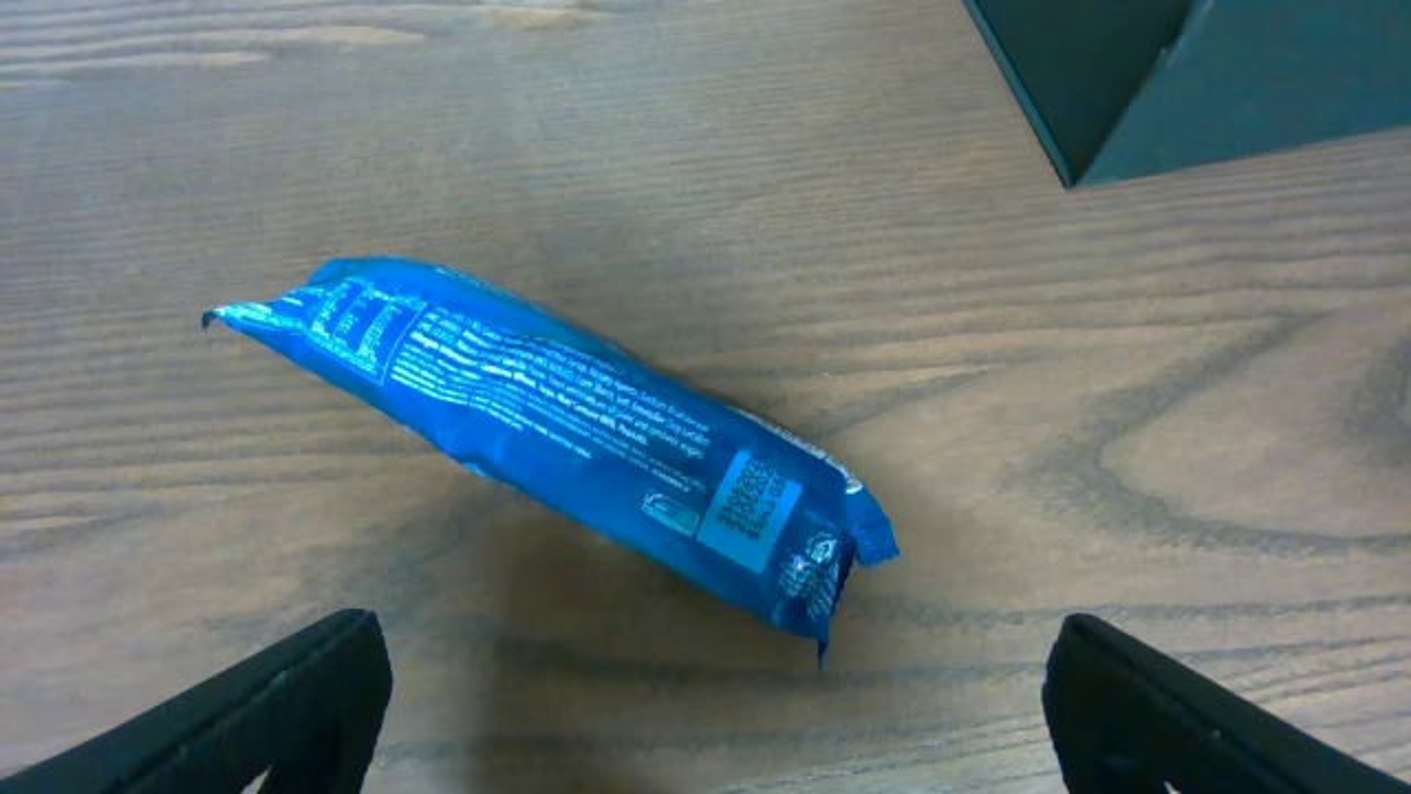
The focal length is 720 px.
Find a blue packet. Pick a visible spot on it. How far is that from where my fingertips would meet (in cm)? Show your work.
Where the fingertips would meet: at (704, 652), depth ≈ 9.5 cm
Blue packet: at (693, 481), depth ≈ 16.5 cm
Ahead = object depth − fingertip depth = 16.5 − 9.5 = 7.0 cm
Right of the fingertips ≈ -0.3 cm
Down from the fingertips ≈ -1.5 cm
Straight-line distance = √(ahead² + right² + down²) = √(7.0² + (-0.3)² + (-1.5)²) = 7.2 cm
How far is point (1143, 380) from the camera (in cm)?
22.0
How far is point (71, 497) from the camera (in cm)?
20.4
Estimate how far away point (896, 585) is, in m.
0.195
